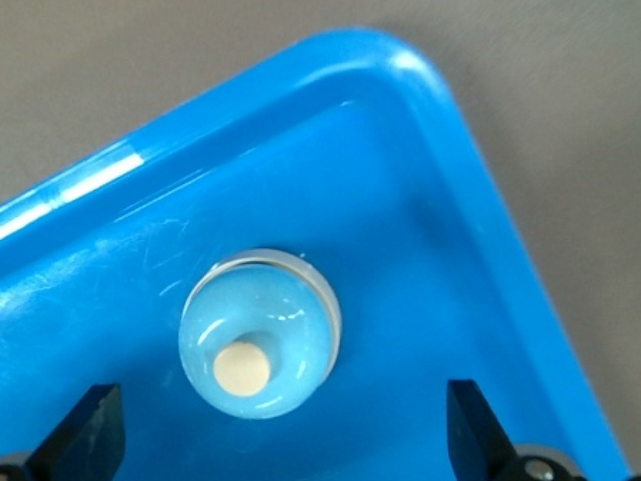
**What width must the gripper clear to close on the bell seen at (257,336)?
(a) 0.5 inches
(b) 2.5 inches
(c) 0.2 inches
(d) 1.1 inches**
b

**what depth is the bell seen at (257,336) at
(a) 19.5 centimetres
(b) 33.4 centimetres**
a

